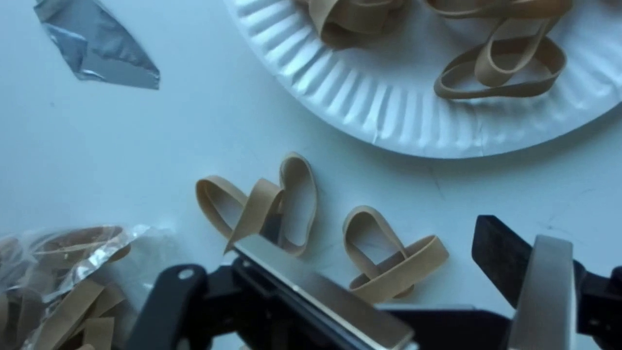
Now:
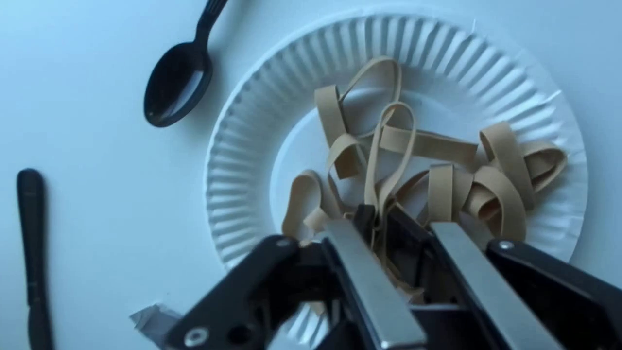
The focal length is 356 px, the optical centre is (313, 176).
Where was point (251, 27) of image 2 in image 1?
out of view
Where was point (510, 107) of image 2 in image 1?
out of view
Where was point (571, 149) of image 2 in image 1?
out of view
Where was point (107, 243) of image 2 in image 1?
out of view
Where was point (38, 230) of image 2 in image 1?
out of view
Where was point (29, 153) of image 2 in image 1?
out of view
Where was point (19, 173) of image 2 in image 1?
out of view
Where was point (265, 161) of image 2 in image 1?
out of view
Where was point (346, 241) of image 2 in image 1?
on the gripper
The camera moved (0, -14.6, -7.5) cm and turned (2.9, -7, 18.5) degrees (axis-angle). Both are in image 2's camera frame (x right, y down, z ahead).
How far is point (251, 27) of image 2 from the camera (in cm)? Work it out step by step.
In image 1: out of view, so can't triangulate
Depth ≈ 22.5 cm
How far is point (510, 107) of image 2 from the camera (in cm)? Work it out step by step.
In image 1: out of view, so can't triangulate
Depth ≈ 20.0 cm
